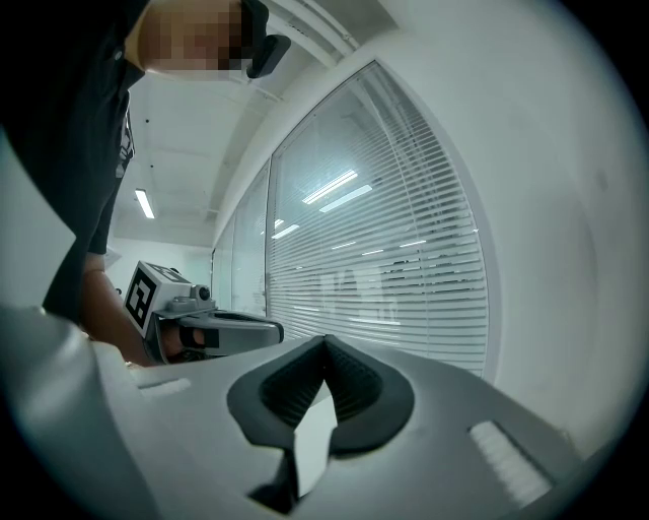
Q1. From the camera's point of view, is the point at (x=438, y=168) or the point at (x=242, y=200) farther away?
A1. the point at (x=242, y=200)

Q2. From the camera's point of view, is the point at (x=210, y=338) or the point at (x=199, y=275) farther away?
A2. the point at (x=199, y=275)

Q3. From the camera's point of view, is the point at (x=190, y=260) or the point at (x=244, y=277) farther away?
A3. the point at (x=190, y=260)

